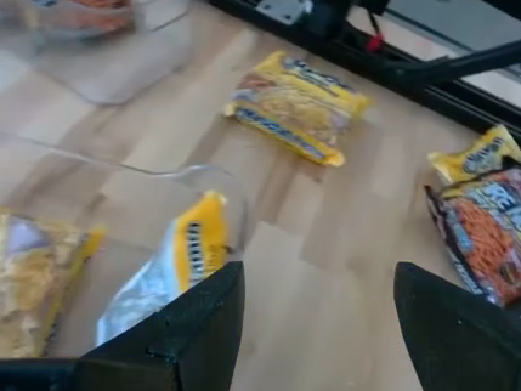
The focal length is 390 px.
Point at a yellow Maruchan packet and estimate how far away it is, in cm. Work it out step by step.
Position in the image: (290, 101)
Edges: (244, 77), (346, 131)
Apparent size = √((346 − 244)² + (131 − 77)²) = 115 px
Actual size ≈ 12.1 cm
Depth = focal length × actual size ÷ apparent size = 390 × 12.1 ÷ 115 = 41.0 cm
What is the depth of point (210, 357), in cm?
7.5
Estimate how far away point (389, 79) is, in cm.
51.5
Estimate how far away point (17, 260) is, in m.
0.242
